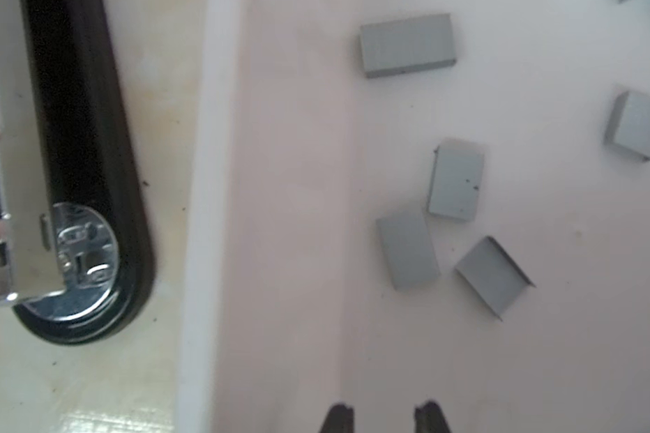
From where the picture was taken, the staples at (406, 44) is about 0.13 meters away.
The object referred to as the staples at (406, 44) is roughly 0.03 meters long.
